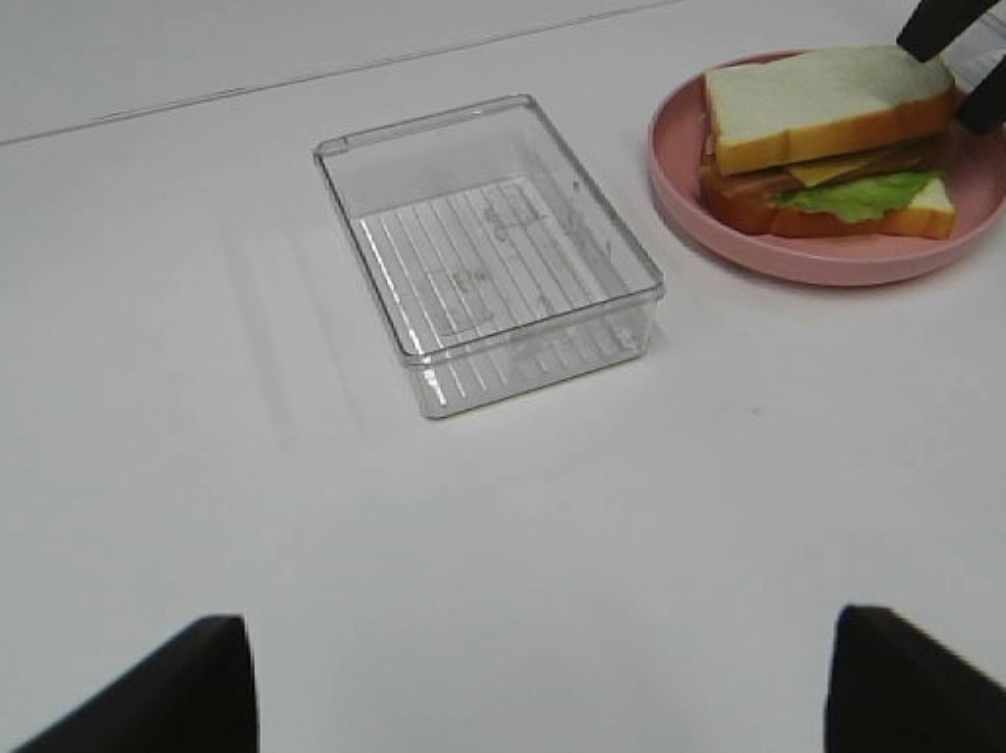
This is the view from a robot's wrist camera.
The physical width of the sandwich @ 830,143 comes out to 14.5 cm.
